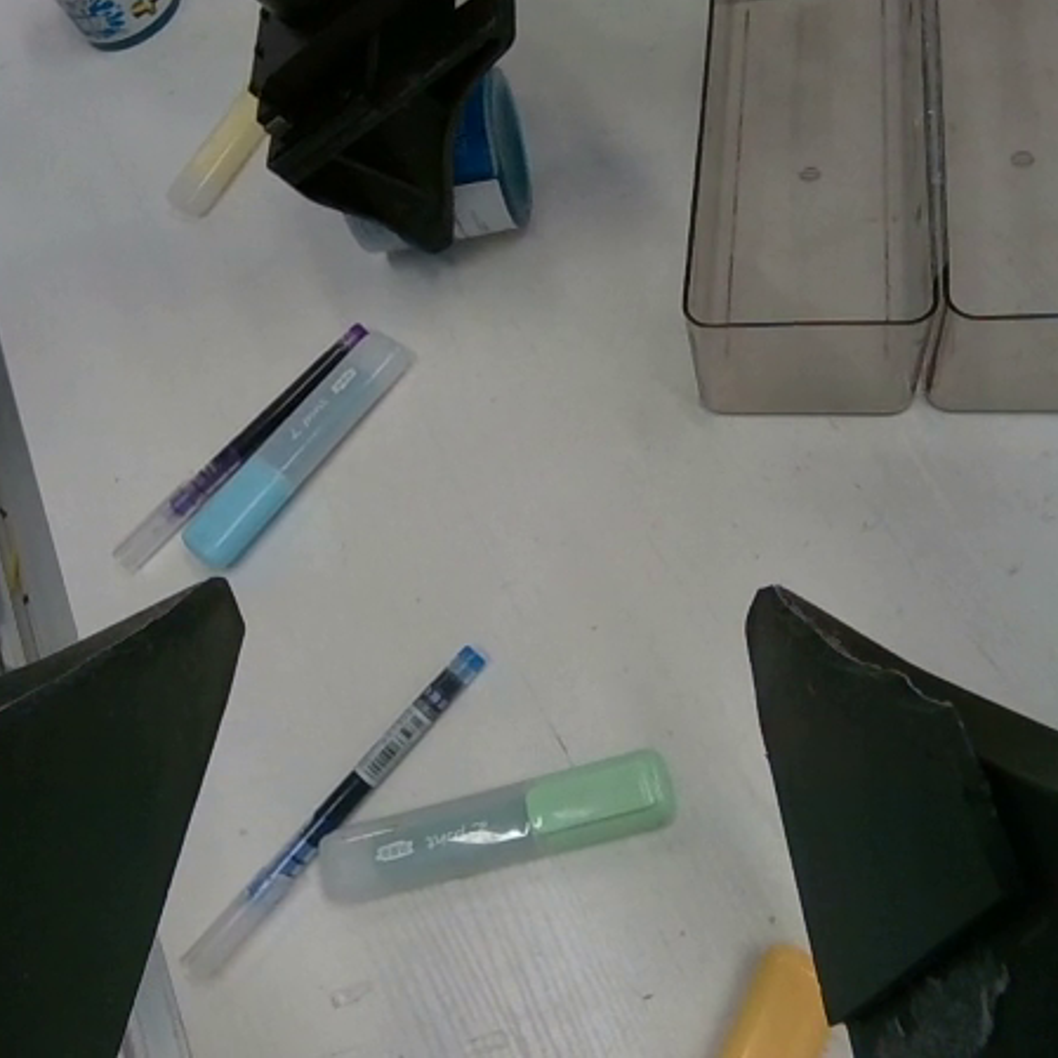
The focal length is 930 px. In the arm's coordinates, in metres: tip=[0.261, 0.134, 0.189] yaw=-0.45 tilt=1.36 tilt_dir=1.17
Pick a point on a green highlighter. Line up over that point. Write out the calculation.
Green highlighter: at (507, 821)
Where the gripper would land: (623, 783)
Error right in the image ≈ -0.037 m
Error up in the image ≈ -0.010 m
Image right, in the arm's axes = (cos(yaw), sin(yaw)) = (cos(-0.45), sin(-0.45)) = (0.900, -0.435)
Image up, in the arm's axes = (-sin(yaw), cos(yaw)) = (0.435, 0.900)
Move = error right * image right + error up * image up = -0.037 * (0.900, -0.435) + (-0.010) * (0.435, 0.900) = (-0.038, 0.007) m
Goal = tip + move = (0.261, 0.134) + (-0.038, 0.007) = (0.223, 0.141) m
Length of the move = sqrt((-0.038)^2 + 0.007^2) = 0.039 m
Lined up before the move (within 0.02 m)? 0.039 >= 0.02, so no
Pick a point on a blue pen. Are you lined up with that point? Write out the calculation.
Blue pen: at (342, 799)
Where the gripper would land: (623, 783)
Error right in the image ≈ -0.098 m
Error up in the image ≈ -0.002 m
Image right, in the arm's axes = (cos(yaw), sin(yaw)) = (cos(-0.45), sin(-0.45)) = (0.900, -0.435)
Image up, in the arm's axes = (-sin(yaw), cos(yaw)) = (0.435, 0.900)
Move = error right * image right + error up * image up = -0.098 * (0.900, -0.435) + (-0.002) * (0.435, 0.900) = (-0.089, 0.041) m
Goal = tip + move = (0.261, 0.134) + (-0.089, 0.041) = (0.172, 0.175) m
Length of the move = sqrt((-0.089)^2 + 0.041^2) = 0.098 m
Lined up (within 0.02 m)? 0.098 >= 0.02, so no
